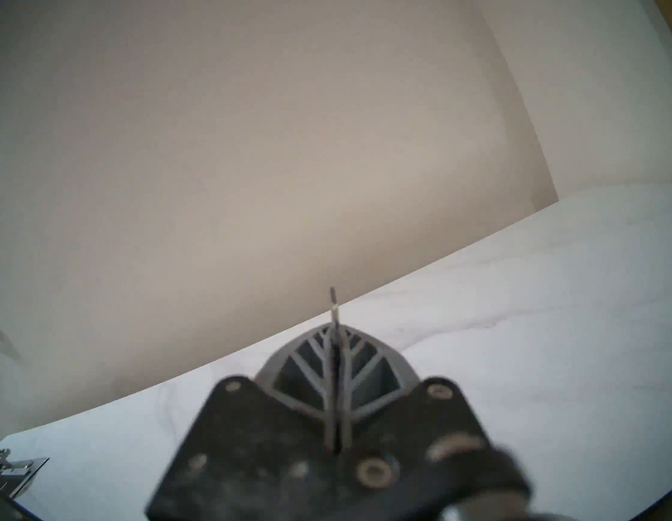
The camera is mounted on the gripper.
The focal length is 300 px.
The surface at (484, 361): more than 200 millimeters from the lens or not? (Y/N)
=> Y
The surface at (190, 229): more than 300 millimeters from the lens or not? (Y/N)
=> Y
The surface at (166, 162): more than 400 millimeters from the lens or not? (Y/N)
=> Y
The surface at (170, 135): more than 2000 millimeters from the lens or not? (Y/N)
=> N
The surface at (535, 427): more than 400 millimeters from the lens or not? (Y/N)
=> N
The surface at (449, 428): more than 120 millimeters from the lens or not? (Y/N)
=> N
